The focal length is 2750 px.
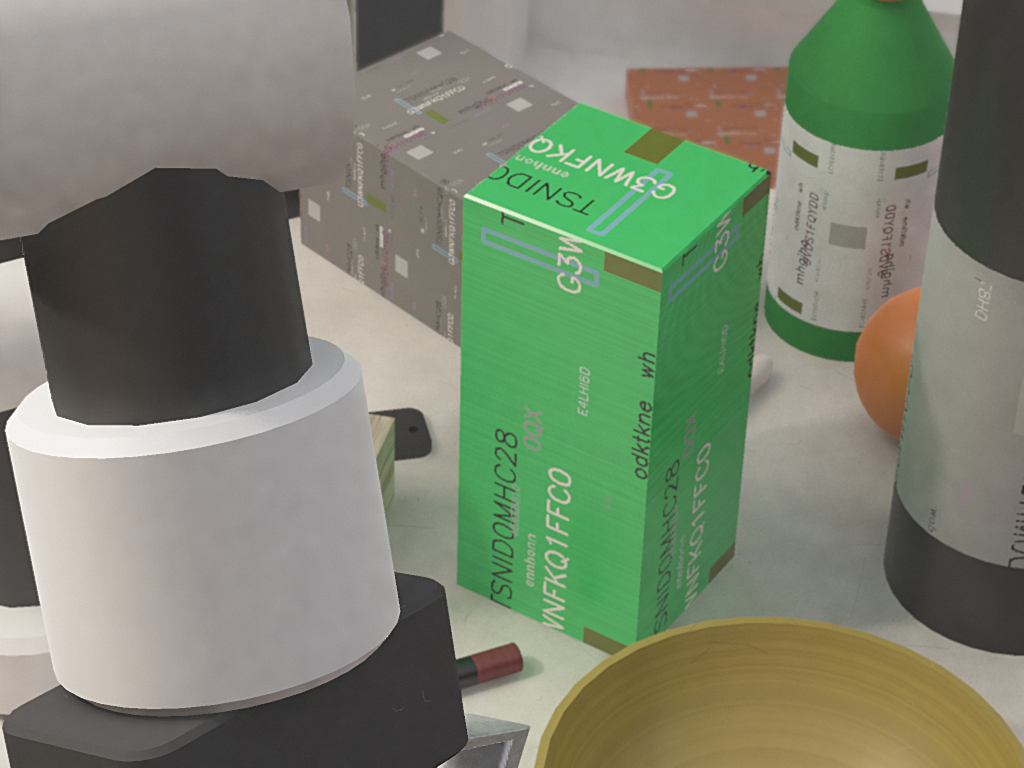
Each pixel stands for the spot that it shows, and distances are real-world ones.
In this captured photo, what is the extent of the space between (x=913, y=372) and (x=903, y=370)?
0.259 feet

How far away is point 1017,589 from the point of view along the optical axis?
0.939 m

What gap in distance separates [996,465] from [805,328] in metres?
0.190

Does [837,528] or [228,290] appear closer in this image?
[228,290]

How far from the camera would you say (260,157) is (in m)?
0.518

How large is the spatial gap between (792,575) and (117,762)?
0.496 metres

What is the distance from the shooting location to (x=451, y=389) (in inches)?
42.13

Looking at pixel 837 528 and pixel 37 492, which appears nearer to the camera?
pixel 37 492

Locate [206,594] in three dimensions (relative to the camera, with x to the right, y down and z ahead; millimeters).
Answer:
(-58, 40, 525)

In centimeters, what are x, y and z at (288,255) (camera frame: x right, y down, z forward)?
(-4.4, -2.5, 53.9)

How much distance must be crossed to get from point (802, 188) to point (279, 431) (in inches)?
22.10

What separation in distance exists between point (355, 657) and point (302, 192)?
23.75 inches

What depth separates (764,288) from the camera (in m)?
1.130

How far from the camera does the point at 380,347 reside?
1.091 metres

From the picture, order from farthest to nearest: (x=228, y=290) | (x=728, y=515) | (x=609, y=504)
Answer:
(x=728, y=515) → (x=609, y=504) → (x=228, y=290)

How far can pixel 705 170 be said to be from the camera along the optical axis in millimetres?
892

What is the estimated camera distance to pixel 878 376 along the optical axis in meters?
1.021

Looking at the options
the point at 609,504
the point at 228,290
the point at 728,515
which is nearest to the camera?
the point at 228,290

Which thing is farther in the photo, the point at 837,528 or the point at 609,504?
the point at 837,528

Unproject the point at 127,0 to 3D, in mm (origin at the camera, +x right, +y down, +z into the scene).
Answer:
(-70, -69, 497)

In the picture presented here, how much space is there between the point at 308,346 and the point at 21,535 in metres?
0.370

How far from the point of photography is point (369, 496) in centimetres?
54.7

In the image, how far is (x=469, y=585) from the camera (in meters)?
0.974
